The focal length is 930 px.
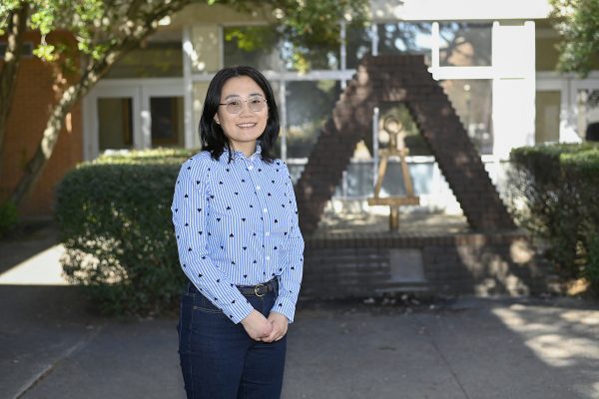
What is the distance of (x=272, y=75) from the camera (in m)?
15.5

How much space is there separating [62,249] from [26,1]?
386 cm

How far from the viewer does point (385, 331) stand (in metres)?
7.41

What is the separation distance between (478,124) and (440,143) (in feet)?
22.7

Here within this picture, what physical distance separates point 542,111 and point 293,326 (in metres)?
9.93

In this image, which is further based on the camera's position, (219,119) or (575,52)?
(575,52)

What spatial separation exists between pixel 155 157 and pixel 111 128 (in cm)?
723

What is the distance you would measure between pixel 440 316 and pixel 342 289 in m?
1.14

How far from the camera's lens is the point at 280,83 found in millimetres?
15500

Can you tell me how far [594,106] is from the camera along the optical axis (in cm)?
1606

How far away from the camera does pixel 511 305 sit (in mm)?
8312

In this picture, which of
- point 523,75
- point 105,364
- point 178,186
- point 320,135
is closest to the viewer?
point 178,186

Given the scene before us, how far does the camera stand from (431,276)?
345 inches

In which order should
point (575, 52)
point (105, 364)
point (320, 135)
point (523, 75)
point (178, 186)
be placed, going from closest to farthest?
point (178, 186) → point (105, 364) → point (320, 135) → point (575, 52) → point (523, 75)

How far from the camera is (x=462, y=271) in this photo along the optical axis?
881cm

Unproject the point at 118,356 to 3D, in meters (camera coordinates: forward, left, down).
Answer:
(6.69, 1.30, 1.13)

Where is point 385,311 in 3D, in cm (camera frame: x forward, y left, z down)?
(815, -76, 98)

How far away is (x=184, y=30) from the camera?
15602 millimetres

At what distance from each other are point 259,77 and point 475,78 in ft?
40.6

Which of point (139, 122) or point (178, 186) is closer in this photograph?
point (178, 186)

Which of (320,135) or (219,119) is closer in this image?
(219,119)

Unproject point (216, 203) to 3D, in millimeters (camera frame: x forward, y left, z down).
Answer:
(3373, 302, 16)

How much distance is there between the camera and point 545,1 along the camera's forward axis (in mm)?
14945
